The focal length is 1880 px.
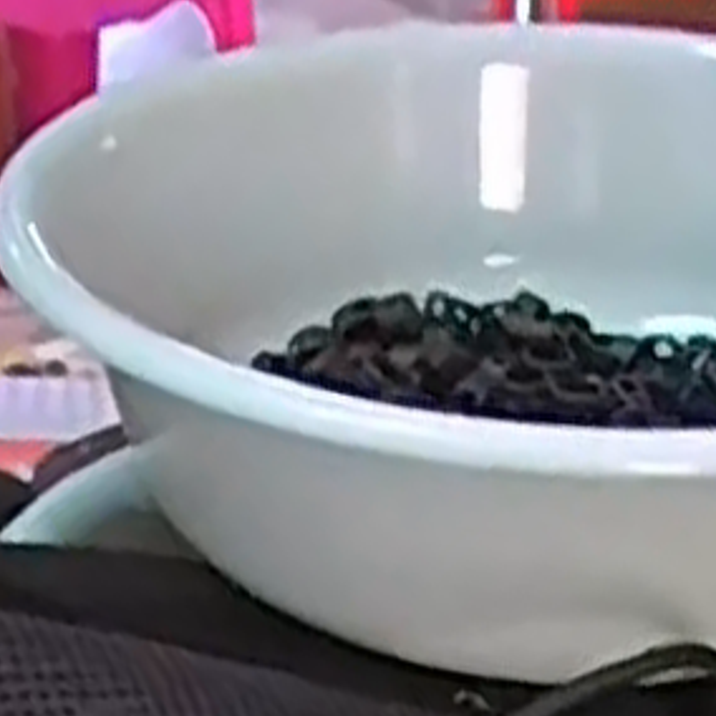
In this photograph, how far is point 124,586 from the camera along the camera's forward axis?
19.09 inches

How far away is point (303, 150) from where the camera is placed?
0.636 metres

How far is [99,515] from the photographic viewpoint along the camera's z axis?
547 mm

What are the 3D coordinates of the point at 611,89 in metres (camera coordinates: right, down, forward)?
(0.072, -0.075, 0.542)

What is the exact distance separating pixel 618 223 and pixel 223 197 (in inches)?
5.10

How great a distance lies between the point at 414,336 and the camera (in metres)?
0.614

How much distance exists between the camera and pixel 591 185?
58.4 cm

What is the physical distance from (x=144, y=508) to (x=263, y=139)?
0.140 m

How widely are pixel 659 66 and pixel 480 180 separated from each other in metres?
0.087

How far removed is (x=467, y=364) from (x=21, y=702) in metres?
0.231

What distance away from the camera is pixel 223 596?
499 mm

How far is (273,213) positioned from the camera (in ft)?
2.096

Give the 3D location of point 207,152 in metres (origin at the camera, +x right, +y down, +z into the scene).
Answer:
(-0.048, -0.065, 0.611)

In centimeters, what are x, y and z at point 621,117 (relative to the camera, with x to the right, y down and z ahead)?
(7.6, -6.9, 55.0)

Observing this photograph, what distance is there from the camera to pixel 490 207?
1.999ft

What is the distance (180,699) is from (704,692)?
124 mm

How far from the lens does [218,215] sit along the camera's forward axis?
24.55 inches
